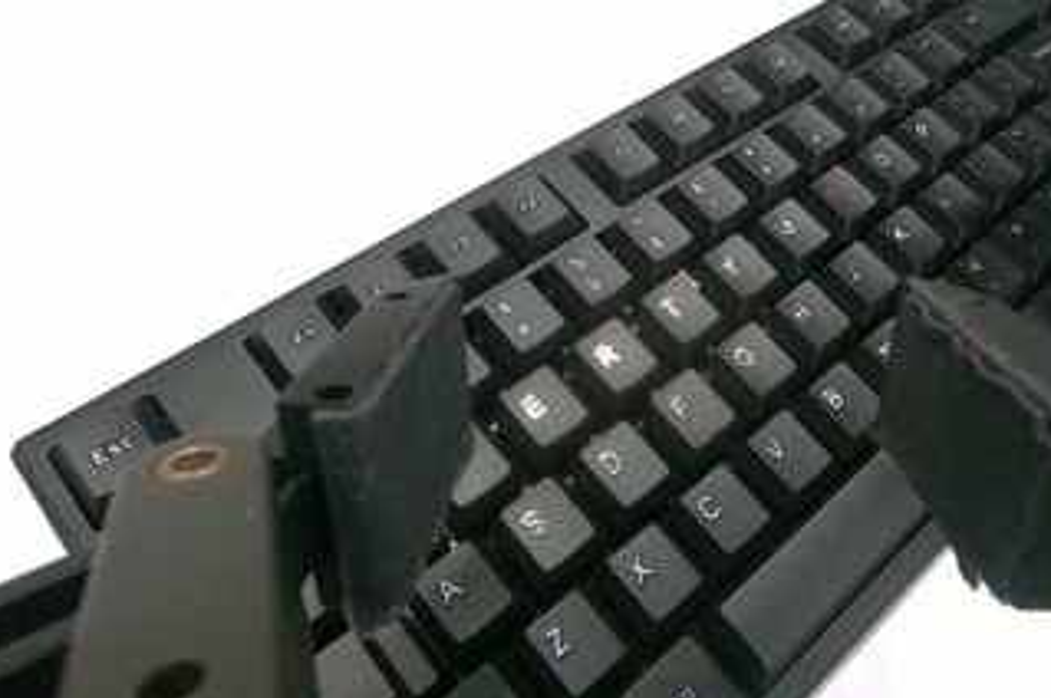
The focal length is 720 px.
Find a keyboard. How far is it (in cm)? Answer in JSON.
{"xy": [917, 139], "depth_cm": 19.3}
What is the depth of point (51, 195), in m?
0.17
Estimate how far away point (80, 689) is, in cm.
5.0
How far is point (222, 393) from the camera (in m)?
0.14
